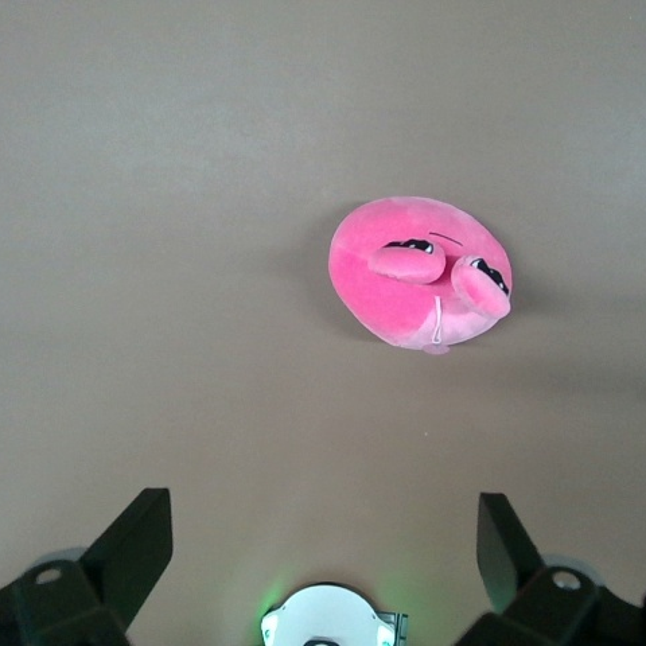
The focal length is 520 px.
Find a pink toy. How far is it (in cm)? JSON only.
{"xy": [421, 272], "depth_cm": 41.1}
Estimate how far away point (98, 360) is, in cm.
64.8
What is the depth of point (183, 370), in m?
0.643
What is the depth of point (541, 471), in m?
0.641
